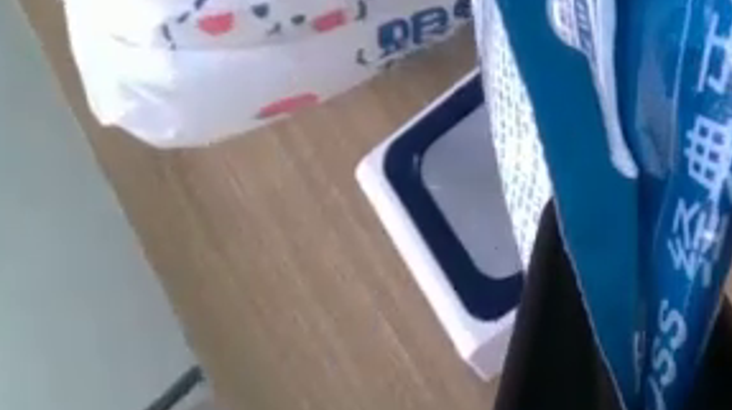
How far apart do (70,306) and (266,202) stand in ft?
3.63

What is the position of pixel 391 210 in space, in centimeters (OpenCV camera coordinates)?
(1.1, 0.2, 33.7)

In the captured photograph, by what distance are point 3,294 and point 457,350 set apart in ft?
4.19

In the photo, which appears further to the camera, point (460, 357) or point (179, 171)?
point (179, 171)

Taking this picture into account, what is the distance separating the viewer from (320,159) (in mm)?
391

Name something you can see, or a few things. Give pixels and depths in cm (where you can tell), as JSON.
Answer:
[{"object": "pouch", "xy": [669, 82]}, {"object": "scanner", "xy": [442, 220], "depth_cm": 32.6}]

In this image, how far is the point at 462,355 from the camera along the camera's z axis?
0.31m

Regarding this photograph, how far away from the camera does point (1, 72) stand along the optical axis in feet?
5.32

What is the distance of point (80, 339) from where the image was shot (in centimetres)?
138.2

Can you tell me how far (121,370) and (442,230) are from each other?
1.11m

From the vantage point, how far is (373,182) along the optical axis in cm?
34.6

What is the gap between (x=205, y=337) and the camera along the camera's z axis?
382 millimetres

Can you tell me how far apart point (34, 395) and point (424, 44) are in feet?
3.85

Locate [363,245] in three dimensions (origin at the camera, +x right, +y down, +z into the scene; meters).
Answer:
(0.000, 0.018, 0.369)

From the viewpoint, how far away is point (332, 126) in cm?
39.5

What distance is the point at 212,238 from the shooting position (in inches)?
15.64
